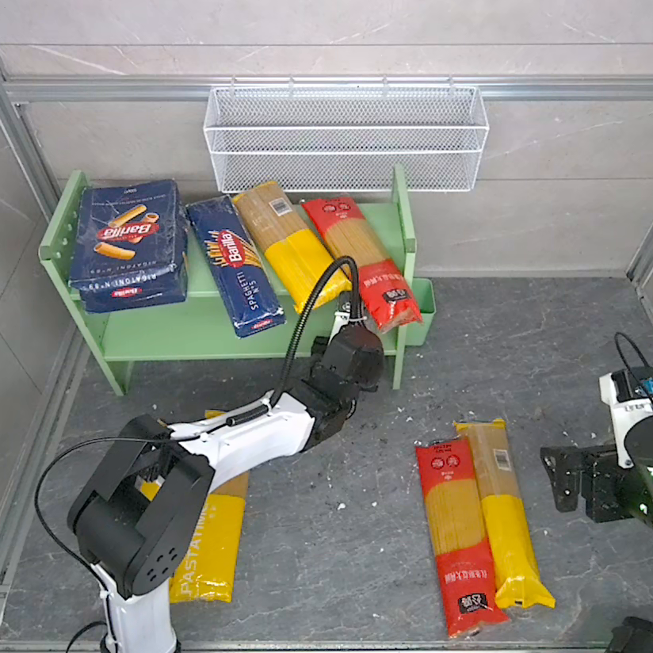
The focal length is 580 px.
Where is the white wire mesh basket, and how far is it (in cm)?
(250, 149), 95.2 cm
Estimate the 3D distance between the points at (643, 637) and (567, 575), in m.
0.180
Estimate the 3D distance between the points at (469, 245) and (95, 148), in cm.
74.2
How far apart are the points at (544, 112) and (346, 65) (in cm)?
35.0
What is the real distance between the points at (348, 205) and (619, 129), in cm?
50.3
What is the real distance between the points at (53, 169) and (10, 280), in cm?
22.6
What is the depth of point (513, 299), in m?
1.187
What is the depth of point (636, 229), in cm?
118.0
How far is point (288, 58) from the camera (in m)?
0.905
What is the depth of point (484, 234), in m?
1.188
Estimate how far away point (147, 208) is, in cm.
85.0
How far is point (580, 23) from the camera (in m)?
0.872
